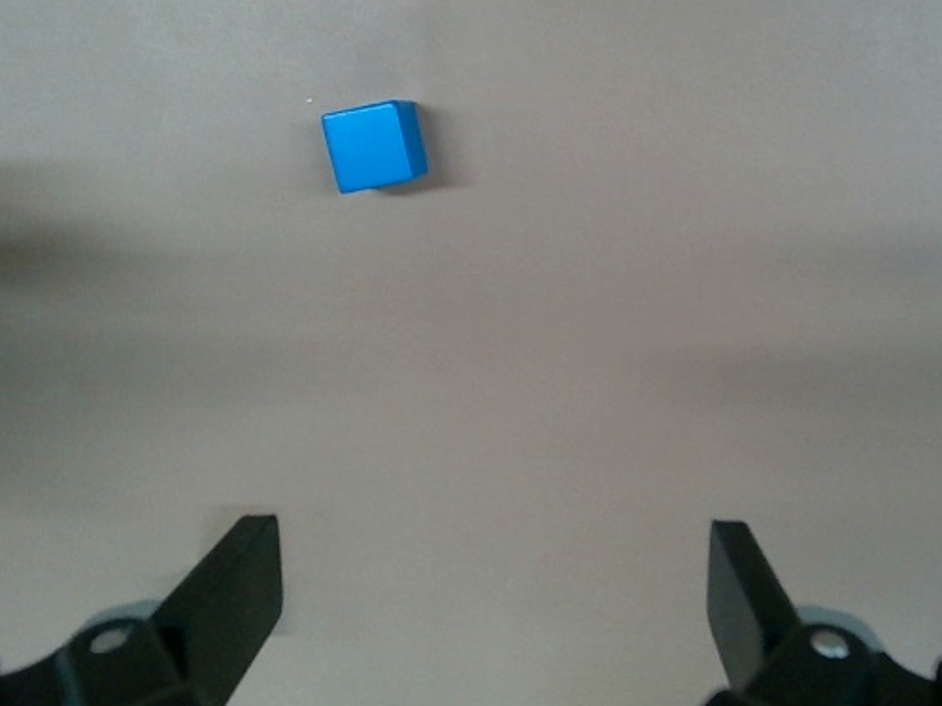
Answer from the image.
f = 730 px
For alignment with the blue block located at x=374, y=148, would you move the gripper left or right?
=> Left for the blue block located at x=374, y=148.
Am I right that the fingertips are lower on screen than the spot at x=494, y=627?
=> No.
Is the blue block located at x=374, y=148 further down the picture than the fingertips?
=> No.
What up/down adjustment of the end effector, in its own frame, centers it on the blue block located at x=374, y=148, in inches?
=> Go 4.0 inches up.
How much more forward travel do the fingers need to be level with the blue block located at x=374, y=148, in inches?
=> That'd be 11.8 inches.
